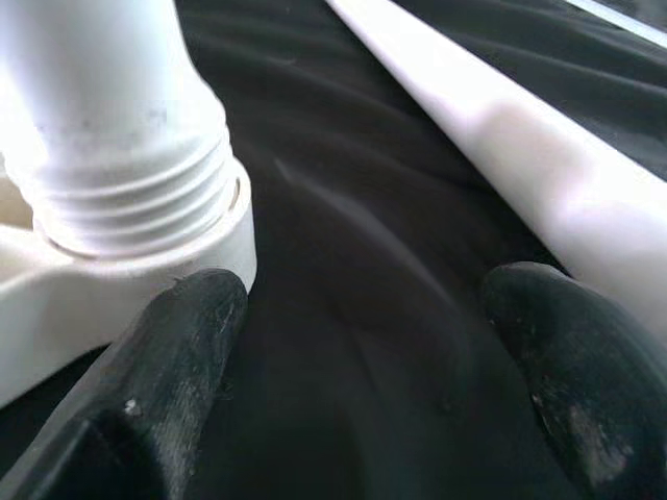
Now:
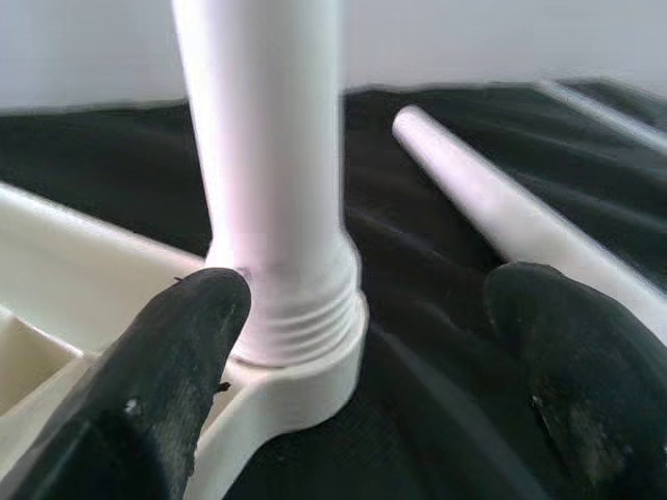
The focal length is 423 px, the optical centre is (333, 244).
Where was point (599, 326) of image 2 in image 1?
on the gripper
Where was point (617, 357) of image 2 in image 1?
on the gripper
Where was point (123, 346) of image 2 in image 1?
on the gripper
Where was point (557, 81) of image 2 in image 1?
out of view
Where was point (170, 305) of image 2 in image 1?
on the gripper
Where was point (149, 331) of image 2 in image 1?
on the gripper
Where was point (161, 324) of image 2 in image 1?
on the gripper
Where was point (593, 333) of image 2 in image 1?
on the gripper
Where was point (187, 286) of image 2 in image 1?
on the gripper
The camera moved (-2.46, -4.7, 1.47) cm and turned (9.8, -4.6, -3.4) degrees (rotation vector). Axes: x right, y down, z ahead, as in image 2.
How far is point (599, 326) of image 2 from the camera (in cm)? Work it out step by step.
In image 1: it moves with the camera, so can't triangulate
Estimated depth ~ 6.9 cm
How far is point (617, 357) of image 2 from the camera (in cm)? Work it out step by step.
In image 1: it moves with the camera, so can't triangulate
Estimated depth ~ 6.4 cm
